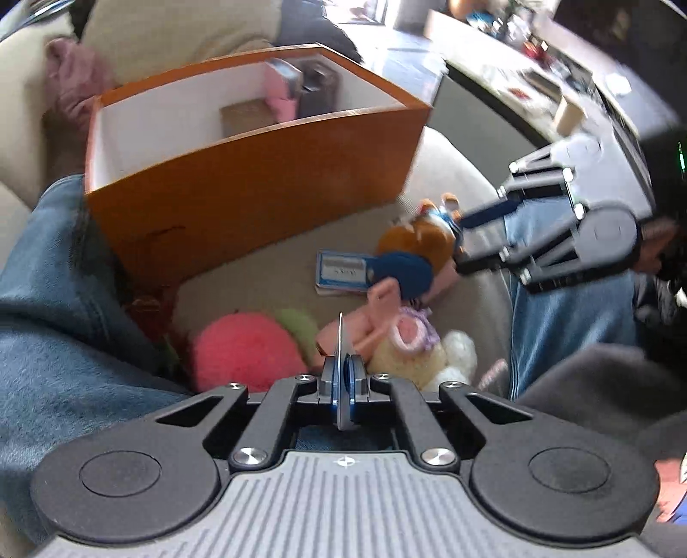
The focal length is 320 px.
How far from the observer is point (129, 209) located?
0.559 ft

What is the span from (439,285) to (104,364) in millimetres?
266

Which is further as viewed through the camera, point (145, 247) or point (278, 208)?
point (278, 208)

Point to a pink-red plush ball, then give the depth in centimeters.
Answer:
(244, 350), 18.2 centimeters

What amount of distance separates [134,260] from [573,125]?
90.8 cm

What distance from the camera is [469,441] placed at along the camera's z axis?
0.07 m

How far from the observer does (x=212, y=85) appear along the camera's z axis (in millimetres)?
309

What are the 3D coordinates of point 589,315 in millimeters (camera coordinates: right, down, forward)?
(236, 27, 241)

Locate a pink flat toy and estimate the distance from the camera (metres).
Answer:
(373,300), 0.238 metres

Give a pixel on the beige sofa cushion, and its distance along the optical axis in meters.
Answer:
(451, 158), 0.442 meters

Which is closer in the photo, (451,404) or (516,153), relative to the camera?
(451,404)

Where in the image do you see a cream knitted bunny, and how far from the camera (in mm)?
(418, 358), 206 mm

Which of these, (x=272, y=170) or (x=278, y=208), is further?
(x=278, y=208)

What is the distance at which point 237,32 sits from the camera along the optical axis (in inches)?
17.08

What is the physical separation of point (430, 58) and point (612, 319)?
2369 millimetres

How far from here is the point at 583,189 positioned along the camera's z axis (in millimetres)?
163

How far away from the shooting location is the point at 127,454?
0.05 metres

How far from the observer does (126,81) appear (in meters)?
0.38

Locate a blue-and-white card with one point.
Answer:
[341,271]

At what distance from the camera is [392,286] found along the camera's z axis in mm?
242

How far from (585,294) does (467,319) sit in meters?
0.13

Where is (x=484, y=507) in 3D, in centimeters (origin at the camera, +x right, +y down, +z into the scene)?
(2.7, 4.2, 4.6)

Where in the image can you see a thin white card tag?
(341, 343)
